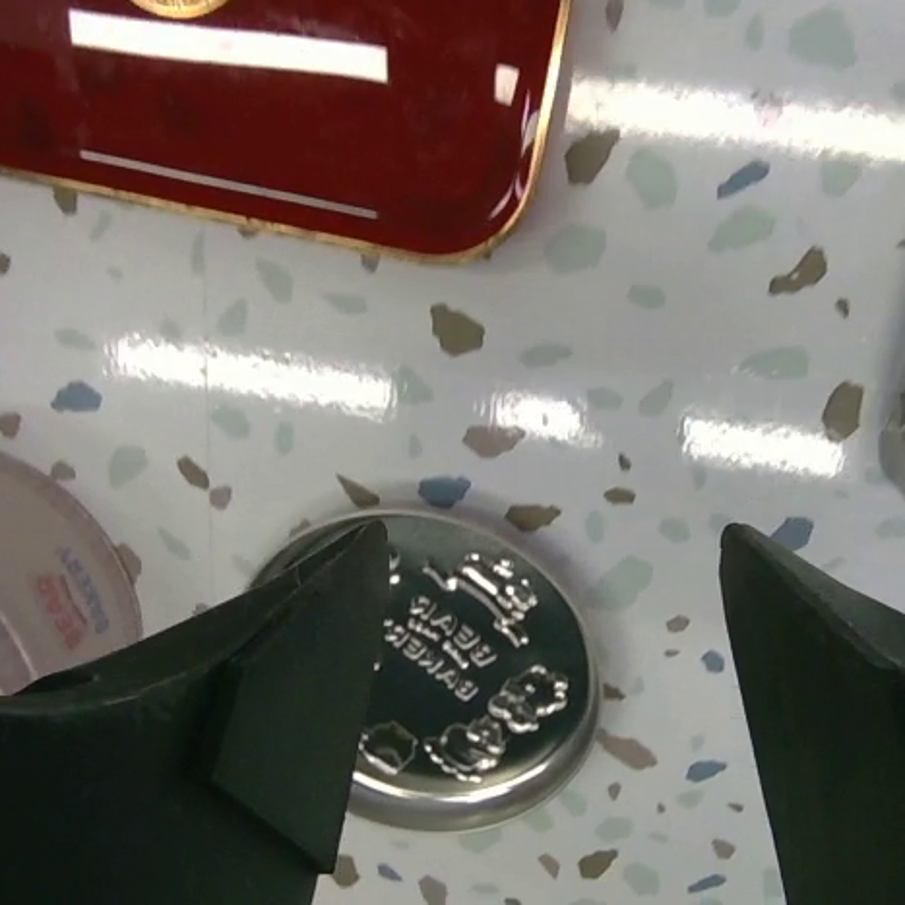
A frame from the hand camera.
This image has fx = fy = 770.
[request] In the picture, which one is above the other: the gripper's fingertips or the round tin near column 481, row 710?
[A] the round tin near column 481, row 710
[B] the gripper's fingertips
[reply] [B]
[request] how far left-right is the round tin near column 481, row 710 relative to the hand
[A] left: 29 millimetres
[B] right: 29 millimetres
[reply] [A]
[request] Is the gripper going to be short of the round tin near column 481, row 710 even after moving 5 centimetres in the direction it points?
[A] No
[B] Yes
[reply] [A]
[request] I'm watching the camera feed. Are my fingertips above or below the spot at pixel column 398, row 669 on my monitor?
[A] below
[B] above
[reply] [B]
